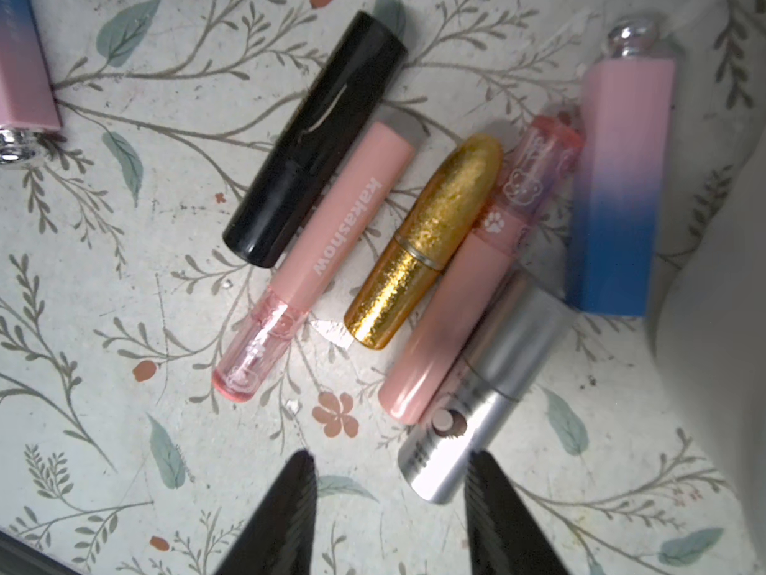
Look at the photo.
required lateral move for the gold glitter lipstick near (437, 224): Right.
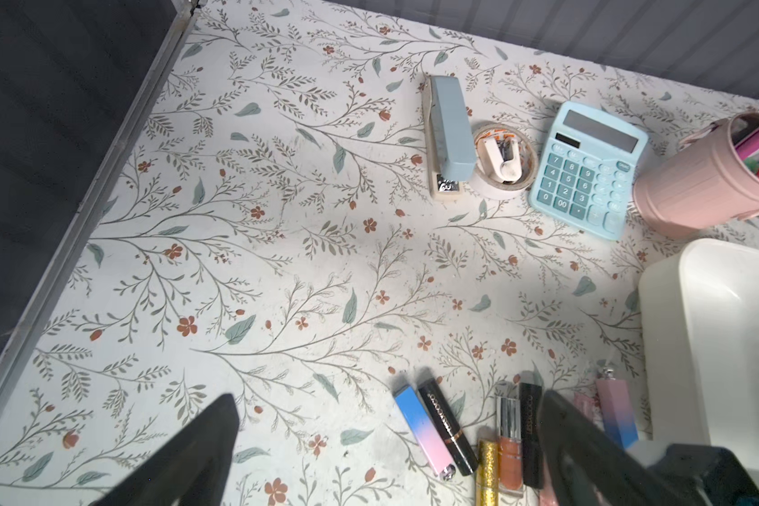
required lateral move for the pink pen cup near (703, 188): Right.
